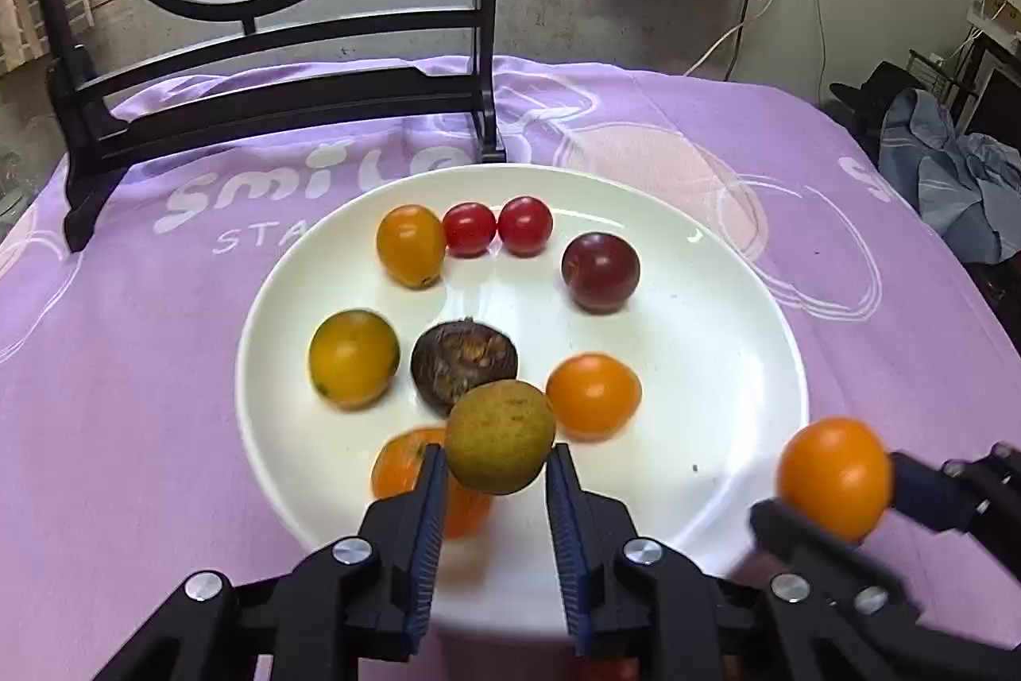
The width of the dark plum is 1.6 inches.
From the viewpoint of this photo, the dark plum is 9.1 inches away.
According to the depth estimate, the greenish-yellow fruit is 4.4 inches from the camera.
